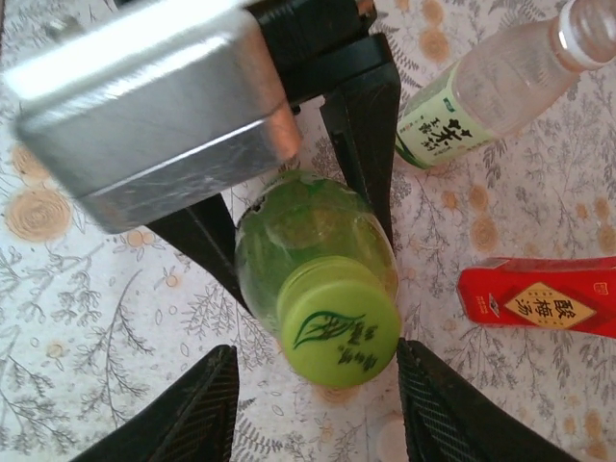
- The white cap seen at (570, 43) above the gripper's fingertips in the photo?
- Yes.
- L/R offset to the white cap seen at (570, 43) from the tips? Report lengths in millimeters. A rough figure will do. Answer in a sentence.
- Lining my fingers up with the white cap seen at (570, 43) takes a sideways move of 137 mm to the right.
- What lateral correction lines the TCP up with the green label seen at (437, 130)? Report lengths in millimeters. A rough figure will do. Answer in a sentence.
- In the left-right direction, the green label seen at (437, 130) is displaced from the claw by 96 mm to the right.
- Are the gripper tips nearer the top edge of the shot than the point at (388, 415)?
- Yes.
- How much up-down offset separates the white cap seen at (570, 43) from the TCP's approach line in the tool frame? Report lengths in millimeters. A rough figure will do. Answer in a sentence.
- In the gripper frame, the vertical correction needed to align with the white cap seen at (570, 43) is 73 mm up.
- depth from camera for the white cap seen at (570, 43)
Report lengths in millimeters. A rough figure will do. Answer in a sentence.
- In camera coordinates, the white cap seen at (570, 43) has a depth of 198 mm.
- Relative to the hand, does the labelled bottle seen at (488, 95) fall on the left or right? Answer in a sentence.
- To reach the labelled bottle seen at (488, 95), the hand has to go right.
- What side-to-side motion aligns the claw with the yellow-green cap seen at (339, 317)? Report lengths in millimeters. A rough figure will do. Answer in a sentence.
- The arm's lateral step to align the jaws with the yellow-green cap seen at (339, 317) is 5 mm to the right.
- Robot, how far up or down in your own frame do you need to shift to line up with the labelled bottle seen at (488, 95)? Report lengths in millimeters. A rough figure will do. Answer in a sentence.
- In the wrist view, the vertical jog that puts the tool tip in line with the labelled bottle seen at (488, 95) is 43 mm up.
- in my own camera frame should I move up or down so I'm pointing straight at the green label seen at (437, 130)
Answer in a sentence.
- The gripper, to aim squarely at the green label seen at (437, 130), must move in the image up.
